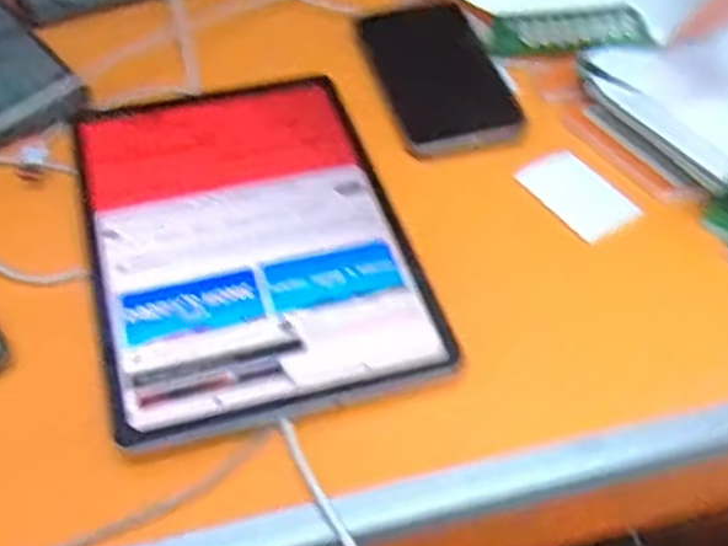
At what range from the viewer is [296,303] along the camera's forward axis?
0.48m

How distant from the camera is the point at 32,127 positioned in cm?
57.2

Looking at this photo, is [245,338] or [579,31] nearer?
[245,338]

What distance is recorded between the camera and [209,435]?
0.43m

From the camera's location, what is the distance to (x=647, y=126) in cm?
57.0

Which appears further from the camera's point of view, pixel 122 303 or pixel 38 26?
pixel 38 26

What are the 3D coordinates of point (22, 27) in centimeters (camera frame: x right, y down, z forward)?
(-23.4, -16.9, 65.9)

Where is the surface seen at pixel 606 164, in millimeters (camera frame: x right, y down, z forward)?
(144, -65, 556)

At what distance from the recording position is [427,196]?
1.783ft

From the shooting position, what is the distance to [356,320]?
1.542 ft

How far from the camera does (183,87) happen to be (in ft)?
1.96

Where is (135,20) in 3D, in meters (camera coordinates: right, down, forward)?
(-0.153, -0.170, 0.642)

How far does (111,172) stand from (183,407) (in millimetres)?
174

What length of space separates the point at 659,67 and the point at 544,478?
0.30 metres

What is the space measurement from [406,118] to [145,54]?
0.17 m

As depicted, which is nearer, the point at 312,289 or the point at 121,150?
the point at 312,289

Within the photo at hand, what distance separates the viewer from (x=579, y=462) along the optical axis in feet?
1.38

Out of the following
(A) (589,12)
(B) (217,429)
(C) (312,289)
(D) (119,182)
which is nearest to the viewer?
(B) (217,429)

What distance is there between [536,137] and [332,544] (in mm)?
286

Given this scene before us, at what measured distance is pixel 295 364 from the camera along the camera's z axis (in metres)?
0.45

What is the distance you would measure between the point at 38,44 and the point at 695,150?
1.420 feet

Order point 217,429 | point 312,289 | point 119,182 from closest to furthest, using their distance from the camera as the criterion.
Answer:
point 217,429 → point 312,289 → point 119,182

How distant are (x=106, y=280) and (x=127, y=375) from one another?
64mm
